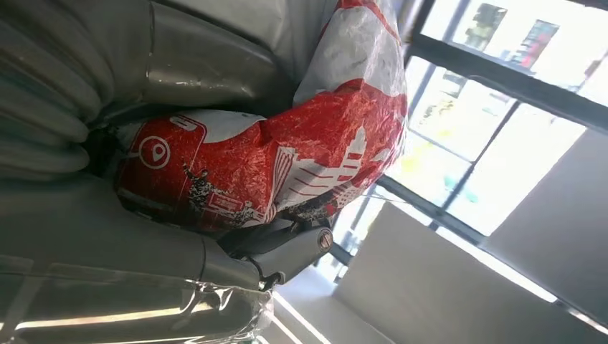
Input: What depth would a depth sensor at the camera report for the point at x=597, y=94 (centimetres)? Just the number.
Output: 194
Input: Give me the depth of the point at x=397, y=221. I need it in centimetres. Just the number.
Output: 121
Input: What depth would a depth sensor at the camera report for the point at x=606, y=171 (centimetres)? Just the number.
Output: 184
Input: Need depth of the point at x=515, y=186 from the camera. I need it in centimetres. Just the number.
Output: 228
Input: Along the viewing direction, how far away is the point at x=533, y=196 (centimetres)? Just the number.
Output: 202
